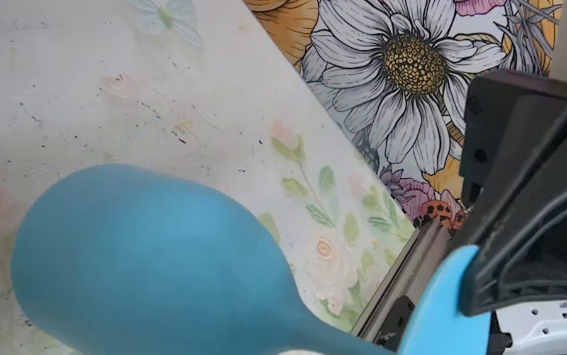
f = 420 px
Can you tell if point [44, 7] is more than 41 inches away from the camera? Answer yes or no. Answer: no
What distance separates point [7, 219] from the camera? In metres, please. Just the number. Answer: 0.351
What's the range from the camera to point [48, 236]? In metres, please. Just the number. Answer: 0.184
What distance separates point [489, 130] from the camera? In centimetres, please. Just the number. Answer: 17.2
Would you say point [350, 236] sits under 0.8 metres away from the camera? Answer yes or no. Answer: yes
